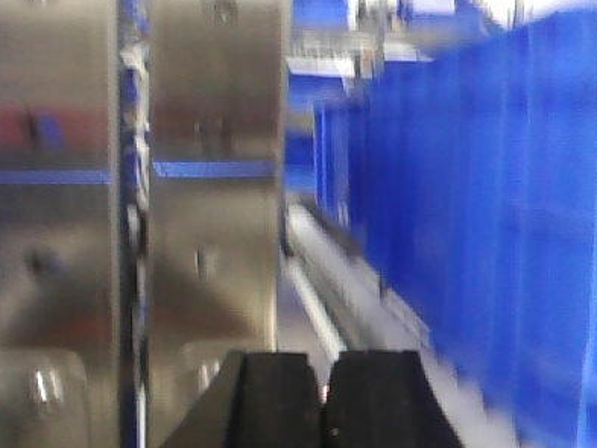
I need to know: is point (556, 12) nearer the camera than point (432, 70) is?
yes
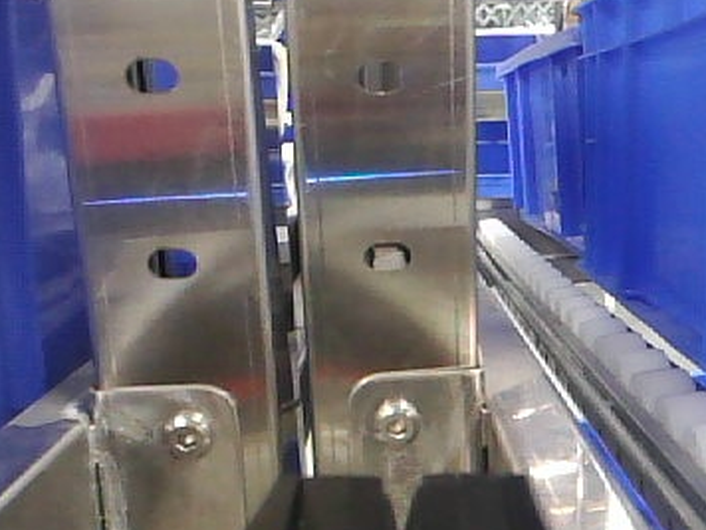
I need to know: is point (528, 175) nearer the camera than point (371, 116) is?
no
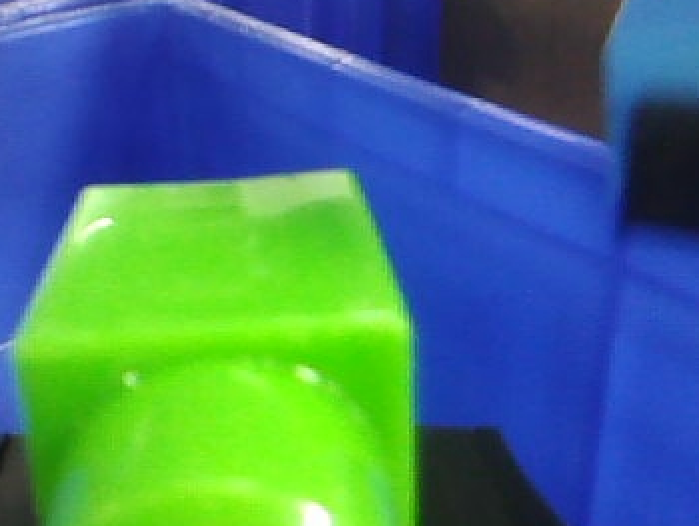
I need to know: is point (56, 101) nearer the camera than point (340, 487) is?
no
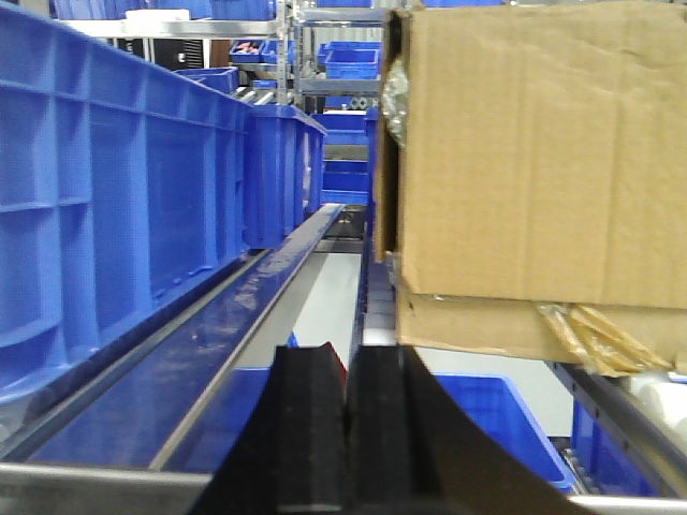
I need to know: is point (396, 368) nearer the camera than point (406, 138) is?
yes
